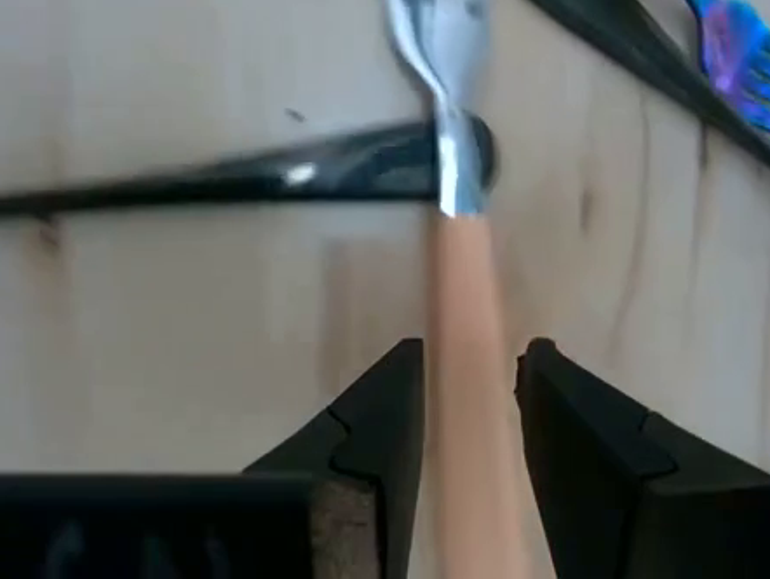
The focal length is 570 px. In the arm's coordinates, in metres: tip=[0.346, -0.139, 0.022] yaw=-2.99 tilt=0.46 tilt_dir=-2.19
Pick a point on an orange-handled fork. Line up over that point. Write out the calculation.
Orange-handled fork: pixel (455, 283)
Where the gripper would land: (430, 345)
Offset right in the image ≈ 0.006 m
Offset up in the image ≈ 0.014 m
Image right, in the arm's axes = (cos(yaw), sin(yaw)) = (cos(-2.99), sin(-2.99)) = (-0.989, -0.151)
Image up, in the arm's axes = (-sin(yaw), cos(yaw)) = (0.151, -0.989)
Move = offset right * image right + offset up * image up = 0.006 * (-0.989, -0.151) + 0.014 * (0.151, -0.989) = (-0.004, -0.015) m
Goal = tip + move = (0.346, -0.139) + (-0.004, -0.015) = (0.342, -0.154) m
Length of the move = sqrt((-0.004)^2 + (-0.015)^2) = 0.016 m
Already lined up (within 0.02 m)? 0.016 < 0.02, so yes
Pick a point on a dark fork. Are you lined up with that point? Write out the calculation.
Dark fork: pixel (166, 182)
Where the gripper would land: (430, 345)
Offset right in the image ≈ -0.055 m
Offset up in the image ≈ 0.035 m
Image right, in the arm's axes = (cos(yaw), sin(yaw)) = (cos(-2.99), sin(-2.99)) = (-0.989, -0.151)
Image up, in the arm's axes = (-sin(yaw), cos(yaw)) = (0.151, -0.989)
Move = offset right * image right + offset up * image up = -0.055 * (-0.989, -0.151) + 0.035 * (0.151, -0.989) = (0.060, -0.026) m
Goal = tip + move = (0.346, -0.139) + (0.060, -0.026) = (0.406, -0.165) m
Length of the move = sqrt(0.060^2 + (-0.026)^2) = 0.065 m
Lined up (within 0.02 m)? 0.065 >= 0.02, so no
